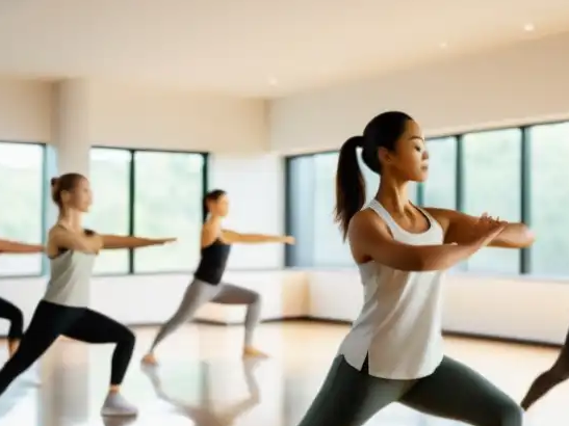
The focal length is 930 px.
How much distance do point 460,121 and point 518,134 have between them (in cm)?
56

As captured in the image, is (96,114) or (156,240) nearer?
(156,240)

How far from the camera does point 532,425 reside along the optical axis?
444 cm

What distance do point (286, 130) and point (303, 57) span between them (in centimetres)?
221

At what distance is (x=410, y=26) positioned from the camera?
7.12 metres

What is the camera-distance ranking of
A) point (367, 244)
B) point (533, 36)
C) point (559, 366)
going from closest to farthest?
point (367, 244), point (559, 366), point (533, 36)

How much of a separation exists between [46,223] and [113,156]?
3.38 feet

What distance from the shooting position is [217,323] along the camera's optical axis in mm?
9963

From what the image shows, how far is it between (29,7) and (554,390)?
14.2ft

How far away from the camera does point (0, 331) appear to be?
8.98 m

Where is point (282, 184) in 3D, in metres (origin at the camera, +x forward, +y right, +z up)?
(11.03, -0.02, 0.34)

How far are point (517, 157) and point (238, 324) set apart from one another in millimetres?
3393

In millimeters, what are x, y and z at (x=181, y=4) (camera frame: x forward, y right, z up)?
(6415, -704, 1428)

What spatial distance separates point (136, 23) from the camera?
7.01 meters

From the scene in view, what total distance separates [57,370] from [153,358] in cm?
68

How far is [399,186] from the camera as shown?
2.44m

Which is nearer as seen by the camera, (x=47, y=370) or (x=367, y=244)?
(x=367, y=244)

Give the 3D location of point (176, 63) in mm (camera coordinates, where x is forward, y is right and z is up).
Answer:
(8675, -1001, 1383)

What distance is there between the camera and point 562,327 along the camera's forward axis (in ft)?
25.2

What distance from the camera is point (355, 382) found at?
238 cm

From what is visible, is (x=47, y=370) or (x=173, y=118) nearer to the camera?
(x=47, y=370)

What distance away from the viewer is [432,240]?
2.40 m

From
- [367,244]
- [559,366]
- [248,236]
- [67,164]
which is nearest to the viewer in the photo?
[367,244]
